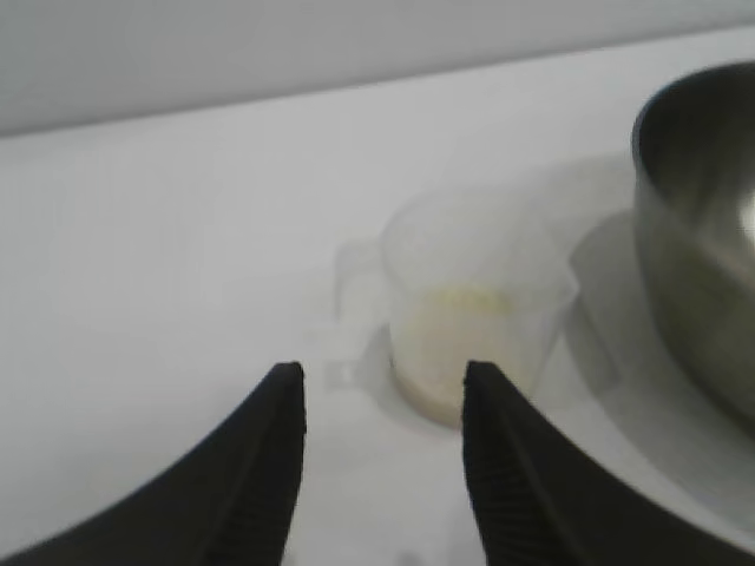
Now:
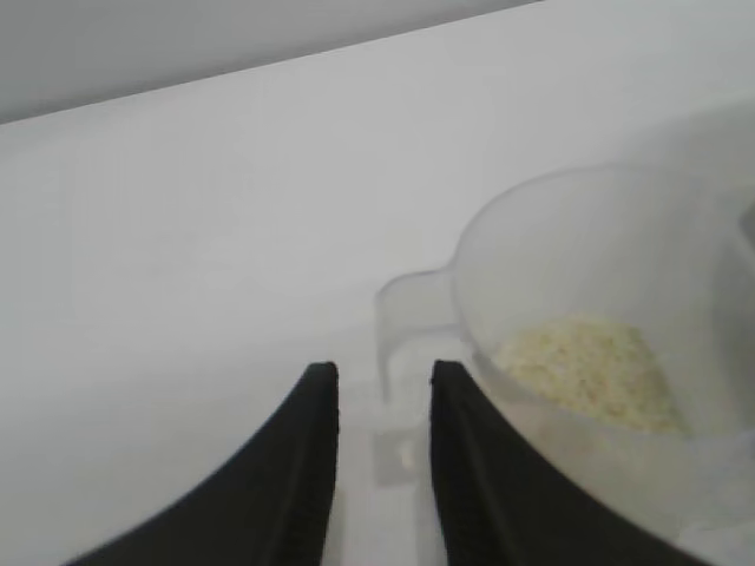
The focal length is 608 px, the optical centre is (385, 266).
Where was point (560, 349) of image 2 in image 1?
[452, 300]
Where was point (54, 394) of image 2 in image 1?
[84, 335]
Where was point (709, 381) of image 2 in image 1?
[552, 330]
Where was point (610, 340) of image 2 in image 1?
[484, 295]
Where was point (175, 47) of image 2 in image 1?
[165, 79]
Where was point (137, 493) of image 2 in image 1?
[154, 398]
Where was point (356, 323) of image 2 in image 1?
[313, 291]
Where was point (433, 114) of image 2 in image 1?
[374, 145]
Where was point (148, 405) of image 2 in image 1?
[158, 342]
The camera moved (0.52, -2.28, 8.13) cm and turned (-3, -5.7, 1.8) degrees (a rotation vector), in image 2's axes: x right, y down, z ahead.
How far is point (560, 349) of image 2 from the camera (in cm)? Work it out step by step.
Same point in image 1: (452, 300)
Lens distortion: small
Without the rotation = (452, 300) rotated by (3, 5.7, -1.8) degrees = (515, 265)
Disparity in y = 265 - 349 = -84 px
Pixels from centre = 265 - 266 = -1 px
Depth = (focal length * move down - pixels from centre * move ahead) / disparity = (608 * (-2.28) - (-1) * 8.13) / (-84) = (-1386.24 - (-8.13)) / (-84) = -1378.11 / (-84) = 16.4 cm
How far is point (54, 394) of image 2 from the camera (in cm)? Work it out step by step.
Same point in image 1: (84, 335)
Lens distortion: small
Without the rotation = (84, 335) rotated by (3, 5.7, -1.8) degrees = (159, 309)
Disparity in x = 159 - 54 = 105 px
Pixels from centre = 159 - 385 = -226 px
Depth = (focal length * move right - pixels from centre * move ahead) / disparity = (608 * 0.52 - (-226) * 8.13) / 105 = (316.16 - (-1837.38)) / 105 = 2153.54 / 105 = 20.5 cm
